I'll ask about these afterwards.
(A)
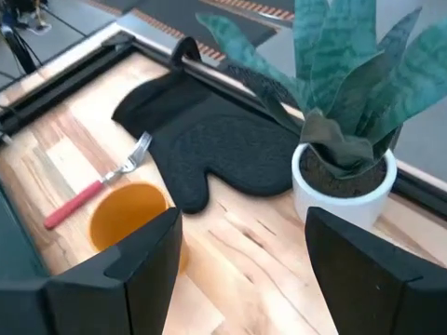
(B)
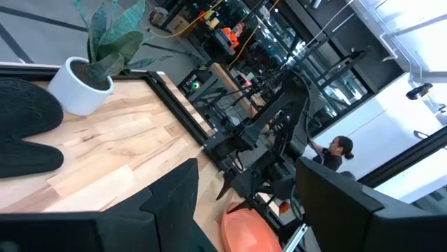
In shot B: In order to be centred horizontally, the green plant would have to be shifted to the right.
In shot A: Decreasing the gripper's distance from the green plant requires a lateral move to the right.
